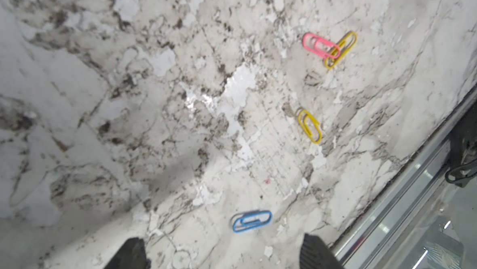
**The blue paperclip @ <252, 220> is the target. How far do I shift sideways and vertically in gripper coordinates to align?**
1.9 centimetres right, 3.6 centimetres down

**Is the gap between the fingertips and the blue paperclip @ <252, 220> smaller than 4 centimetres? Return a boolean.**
False

